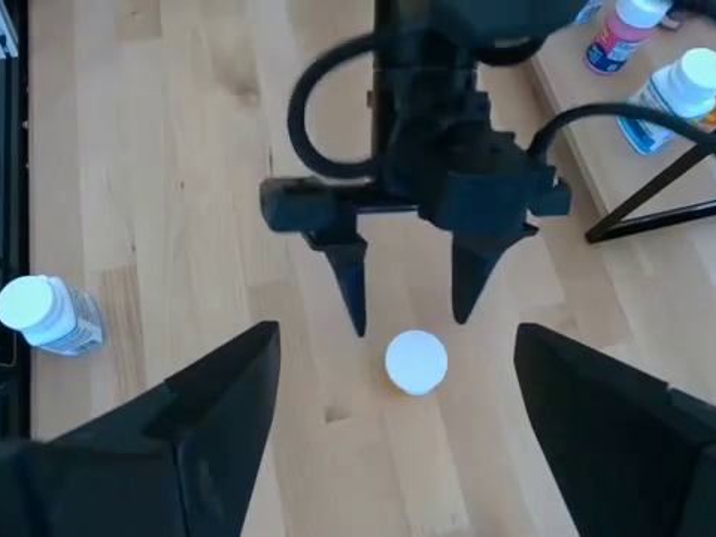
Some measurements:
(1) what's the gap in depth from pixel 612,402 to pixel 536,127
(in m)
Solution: Pixel 536,127 is farther by 0.432 metres.
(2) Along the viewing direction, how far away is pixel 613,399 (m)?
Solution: Approximately 0.073 metres.
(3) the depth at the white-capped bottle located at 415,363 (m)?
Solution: Around 0.359 metres.
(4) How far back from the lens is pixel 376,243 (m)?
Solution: 0.455 metres, roughly.
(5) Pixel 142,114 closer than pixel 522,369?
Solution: nope
